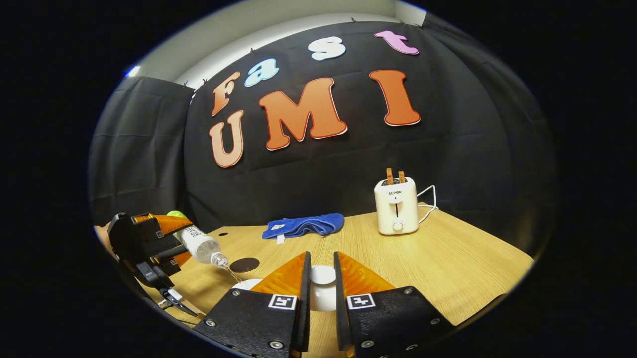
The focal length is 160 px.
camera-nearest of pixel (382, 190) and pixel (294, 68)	Pixel (382, 190)
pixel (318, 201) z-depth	648 mm
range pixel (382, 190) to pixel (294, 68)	745 mm
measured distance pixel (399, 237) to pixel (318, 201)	372 mm
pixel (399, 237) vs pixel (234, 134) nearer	Pixel (399, 237)
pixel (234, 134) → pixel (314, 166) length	480 mm
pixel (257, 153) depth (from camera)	678 mm
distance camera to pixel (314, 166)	621 mm
